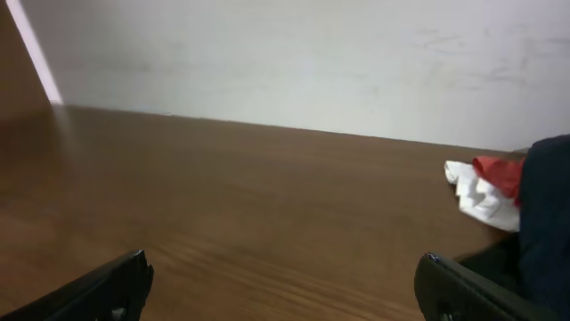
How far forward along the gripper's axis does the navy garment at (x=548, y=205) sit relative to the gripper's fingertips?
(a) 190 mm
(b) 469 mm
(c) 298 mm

a

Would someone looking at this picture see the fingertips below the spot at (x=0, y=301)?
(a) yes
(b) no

b

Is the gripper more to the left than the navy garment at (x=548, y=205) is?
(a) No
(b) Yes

b

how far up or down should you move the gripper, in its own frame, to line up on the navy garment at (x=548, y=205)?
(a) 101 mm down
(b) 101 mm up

a

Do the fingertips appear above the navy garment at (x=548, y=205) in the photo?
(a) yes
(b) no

b

